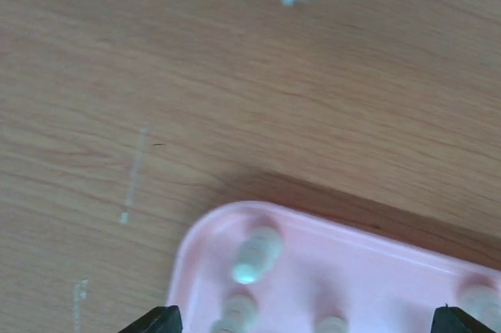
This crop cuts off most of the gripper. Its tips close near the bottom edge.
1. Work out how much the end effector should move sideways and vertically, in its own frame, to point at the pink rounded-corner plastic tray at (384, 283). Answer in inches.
1.4 in right; 1.7 in down
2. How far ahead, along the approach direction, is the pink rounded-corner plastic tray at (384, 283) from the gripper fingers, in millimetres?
around 73 mm
